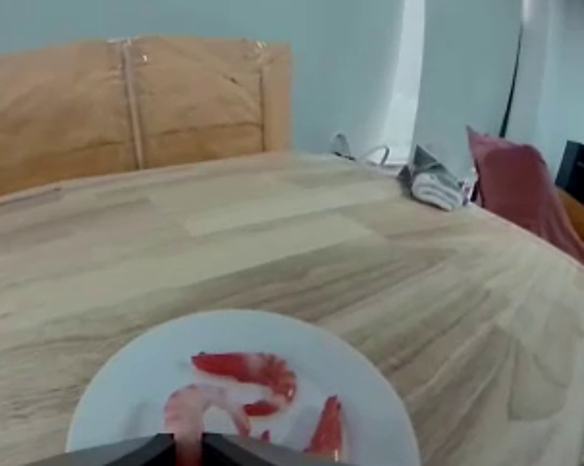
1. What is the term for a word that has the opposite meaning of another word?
An antonym.
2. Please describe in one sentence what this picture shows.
A gripper is positioned over a white plate of red and pink shrimp on a light wooden table, with a chair back wrapped in brown material and a reddish cushion in the background.
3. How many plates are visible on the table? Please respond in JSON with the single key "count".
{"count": 1}
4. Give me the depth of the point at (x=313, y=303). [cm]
Around 21.5 cm.
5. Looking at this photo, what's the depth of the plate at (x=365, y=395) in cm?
Around 13.6 cm.
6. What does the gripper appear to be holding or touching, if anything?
A pink shrimp.
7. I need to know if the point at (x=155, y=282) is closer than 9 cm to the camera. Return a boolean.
False
